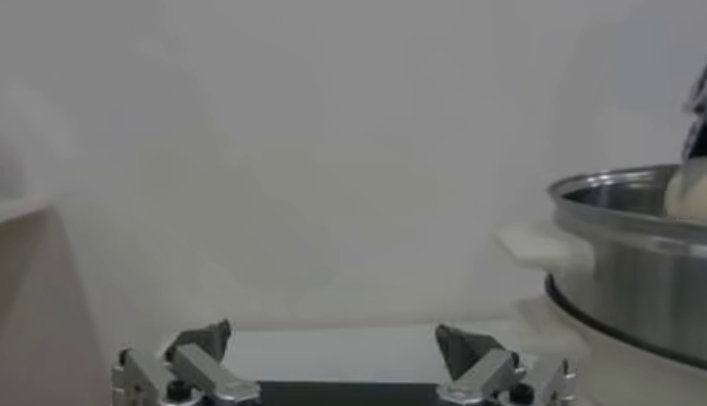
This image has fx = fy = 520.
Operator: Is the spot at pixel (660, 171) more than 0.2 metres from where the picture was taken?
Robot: yes
